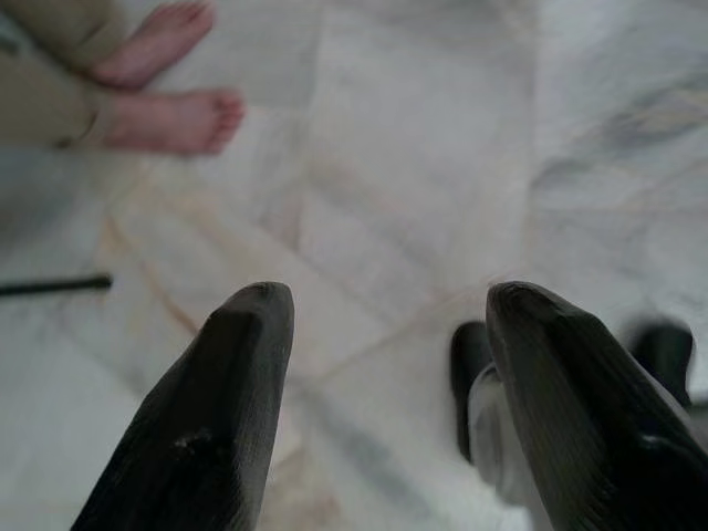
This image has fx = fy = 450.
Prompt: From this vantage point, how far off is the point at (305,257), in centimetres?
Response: Its depth is about 67.8 centimetres.

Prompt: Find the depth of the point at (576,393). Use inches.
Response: Around 2.5 inches.

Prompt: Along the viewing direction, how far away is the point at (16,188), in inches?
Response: It's about 34.0 inches away.

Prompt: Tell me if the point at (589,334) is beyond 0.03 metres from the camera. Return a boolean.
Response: true

